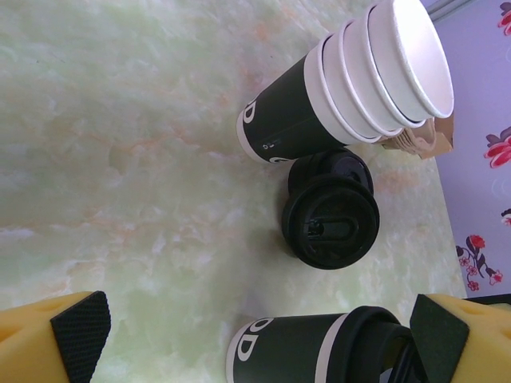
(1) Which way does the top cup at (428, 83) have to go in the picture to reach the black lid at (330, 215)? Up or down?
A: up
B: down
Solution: B
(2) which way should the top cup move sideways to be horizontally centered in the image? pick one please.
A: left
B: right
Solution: A
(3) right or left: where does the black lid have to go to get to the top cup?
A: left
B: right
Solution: B
